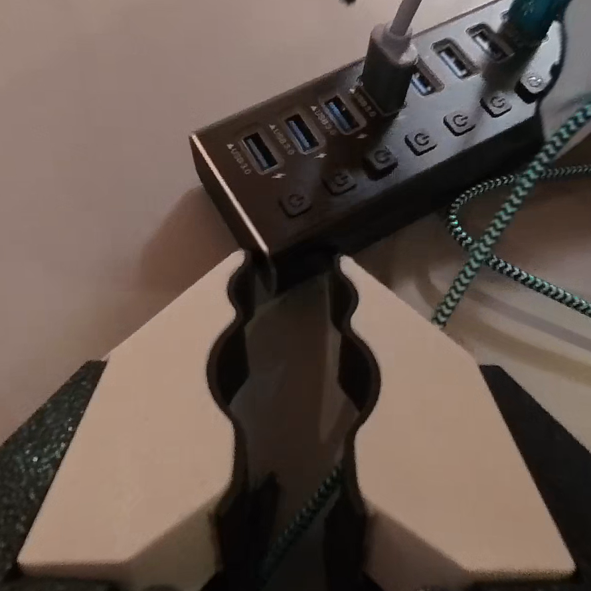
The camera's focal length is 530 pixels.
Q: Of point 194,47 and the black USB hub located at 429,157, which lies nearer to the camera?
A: the black USB hub located at 429,157
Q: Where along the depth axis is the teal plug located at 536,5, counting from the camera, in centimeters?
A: roughly 16.1 centimeters
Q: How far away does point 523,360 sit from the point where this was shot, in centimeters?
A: roughly 15.6 centimeters
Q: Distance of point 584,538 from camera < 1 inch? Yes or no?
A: no
